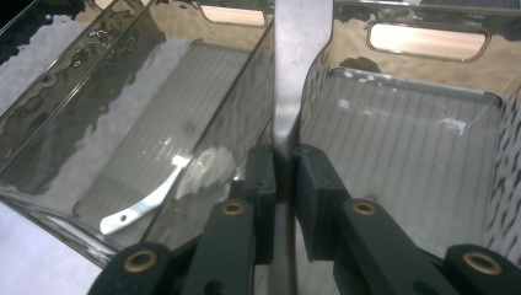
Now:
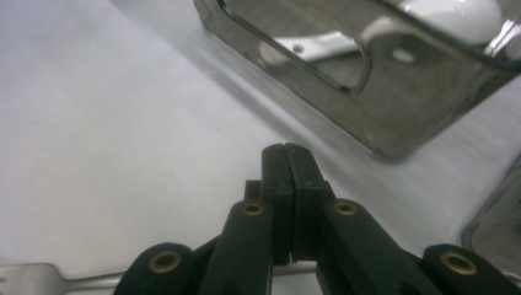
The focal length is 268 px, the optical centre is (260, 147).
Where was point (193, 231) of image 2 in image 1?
out of view
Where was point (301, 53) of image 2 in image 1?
[125, 220]
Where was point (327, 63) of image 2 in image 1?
[142, 219]
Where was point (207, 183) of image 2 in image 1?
out of view
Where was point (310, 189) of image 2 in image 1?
on the gripper
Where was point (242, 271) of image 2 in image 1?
on the gripper
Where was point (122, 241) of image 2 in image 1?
out of view
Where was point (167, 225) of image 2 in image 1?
out of view
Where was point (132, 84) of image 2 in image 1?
[31, 272]
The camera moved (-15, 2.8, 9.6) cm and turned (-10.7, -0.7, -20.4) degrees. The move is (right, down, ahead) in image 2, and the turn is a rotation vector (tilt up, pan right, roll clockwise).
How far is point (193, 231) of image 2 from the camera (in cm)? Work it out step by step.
Match in image 1: out of view, so can't triangulate
Depth by eye ≈ 12.9 cm
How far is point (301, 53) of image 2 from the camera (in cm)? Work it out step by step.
Match in image 1: (125, 220)
Lens distortion: small
With the camera's turn undone = (125, 220) rotated by (10.7, 0.7, 20.4) degrees = (123, 120)
Shift in x = 123 - 301 = -178 px
Pixels from centre = 123 - 260 = -137 px
Depth = (focal length · move right - pixels from centre · move ahead) / shift = (268 · (-15) - (-137) · 9.6) / (-178) = (-4020 - (-1315.2)) / (-178) = -2704.8 / (-178) = 15.2 cm
